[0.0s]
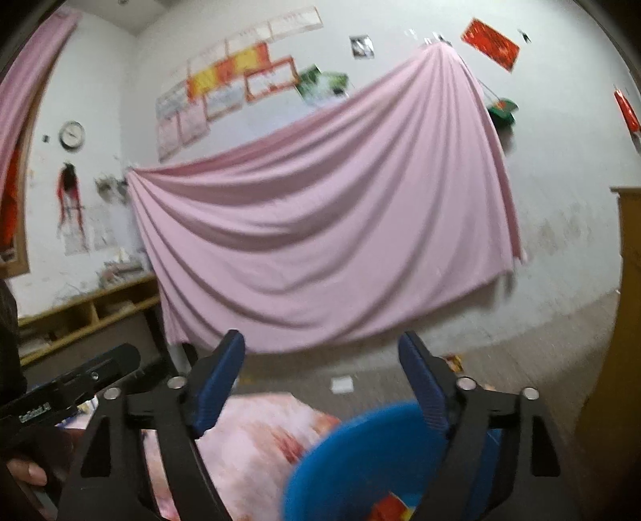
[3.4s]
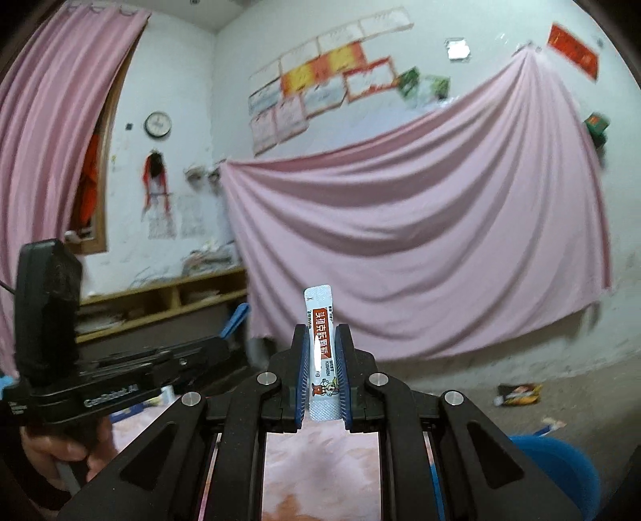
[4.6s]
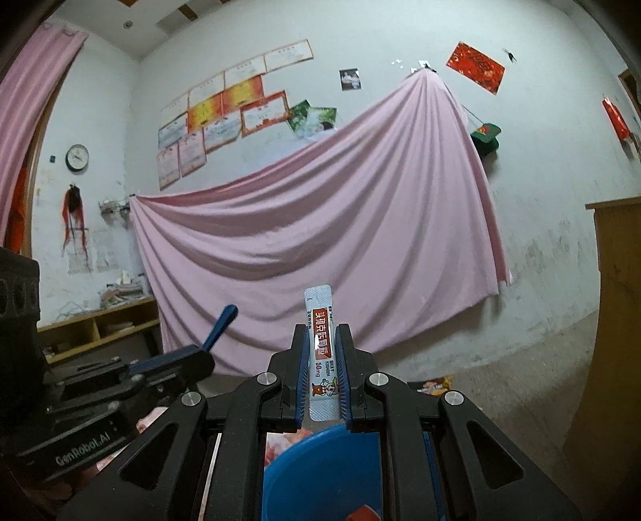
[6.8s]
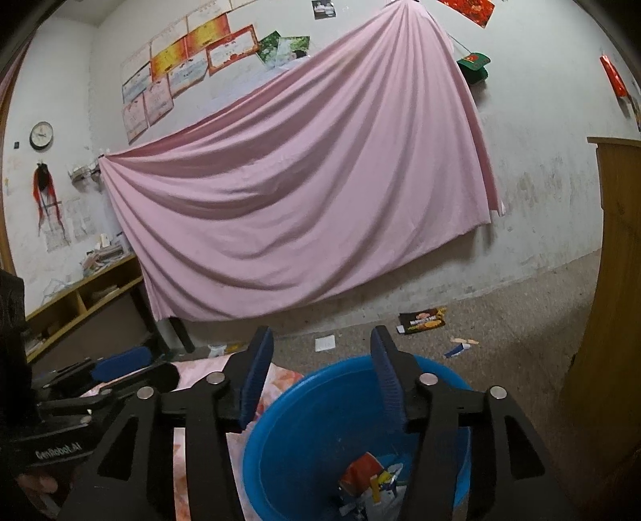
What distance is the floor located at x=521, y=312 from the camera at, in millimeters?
About 798mm
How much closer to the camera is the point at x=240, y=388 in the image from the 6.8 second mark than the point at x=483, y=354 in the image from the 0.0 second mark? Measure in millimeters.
841mm
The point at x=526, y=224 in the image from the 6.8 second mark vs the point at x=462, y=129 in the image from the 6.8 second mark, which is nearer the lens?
The point at x=462, y=129 in the image from the 6.8 second mark
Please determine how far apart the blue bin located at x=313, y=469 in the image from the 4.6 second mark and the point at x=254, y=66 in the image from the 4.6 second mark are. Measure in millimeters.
About 1765mm
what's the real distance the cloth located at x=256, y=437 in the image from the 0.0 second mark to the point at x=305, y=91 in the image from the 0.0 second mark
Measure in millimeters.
About 1234mm
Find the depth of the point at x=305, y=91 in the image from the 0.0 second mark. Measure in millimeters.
About 933mm
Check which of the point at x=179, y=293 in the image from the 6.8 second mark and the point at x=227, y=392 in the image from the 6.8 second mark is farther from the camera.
The point at x=179, y=293 in the image from the 6.8 second mark
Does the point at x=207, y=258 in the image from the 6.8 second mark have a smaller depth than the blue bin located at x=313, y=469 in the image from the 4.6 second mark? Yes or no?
No
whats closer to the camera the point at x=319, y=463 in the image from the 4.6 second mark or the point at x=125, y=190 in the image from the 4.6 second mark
The point at x=319, y=463 in the image from the 4.6 second mark
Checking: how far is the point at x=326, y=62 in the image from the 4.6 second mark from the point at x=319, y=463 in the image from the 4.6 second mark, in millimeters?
About 1602mm
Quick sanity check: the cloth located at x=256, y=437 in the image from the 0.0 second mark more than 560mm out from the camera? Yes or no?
No
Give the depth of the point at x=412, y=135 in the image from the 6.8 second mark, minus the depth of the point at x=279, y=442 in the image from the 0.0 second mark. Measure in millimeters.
534mm
